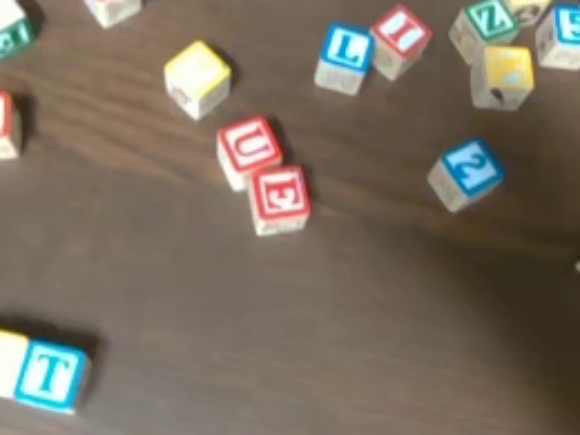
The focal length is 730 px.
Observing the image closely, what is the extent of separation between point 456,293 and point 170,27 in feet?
0.83

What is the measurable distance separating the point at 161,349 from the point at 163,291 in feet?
0.11

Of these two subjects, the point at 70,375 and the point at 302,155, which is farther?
the point at 302,155

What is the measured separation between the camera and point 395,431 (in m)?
0.41

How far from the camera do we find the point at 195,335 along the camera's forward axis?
0.42 m

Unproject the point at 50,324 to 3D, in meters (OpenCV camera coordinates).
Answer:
(-0.137, 0.061, 0.411)

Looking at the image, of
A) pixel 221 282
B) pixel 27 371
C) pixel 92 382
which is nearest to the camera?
pixel 27 371

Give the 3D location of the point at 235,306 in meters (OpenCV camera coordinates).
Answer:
(-0.032, 0.052, 0.426)

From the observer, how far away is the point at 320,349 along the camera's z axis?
42.4 centimetres

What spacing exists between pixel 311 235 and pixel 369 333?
0.07 m

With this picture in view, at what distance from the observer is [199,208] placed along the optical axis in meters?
0.44

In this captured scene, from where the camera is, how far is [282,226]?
432 mm

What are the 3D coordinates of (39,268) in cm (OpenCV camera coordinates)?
(-14.7, 3.0, 42.1)

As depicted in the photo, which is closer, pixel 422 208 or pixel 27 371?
pixel 27 371

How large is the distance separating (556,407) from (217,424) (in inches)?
7.70

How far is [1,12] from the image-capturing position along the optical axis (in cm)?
43.8

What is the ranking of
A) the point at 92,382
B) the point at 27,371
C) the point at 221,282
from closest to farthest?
the point at 27,371 → the point at 92,382 → the point at 221,282

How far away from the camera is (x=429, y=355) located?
1.410ft

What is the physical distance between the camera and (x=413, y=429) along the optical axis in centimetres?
41.5

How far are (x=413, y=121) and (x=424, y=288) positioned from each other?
11.3 cm

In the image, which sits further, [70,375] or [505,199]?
[505,199]

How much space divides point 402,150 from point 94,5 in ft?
0.73

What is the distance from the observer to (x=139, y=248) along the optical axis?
43.1cm
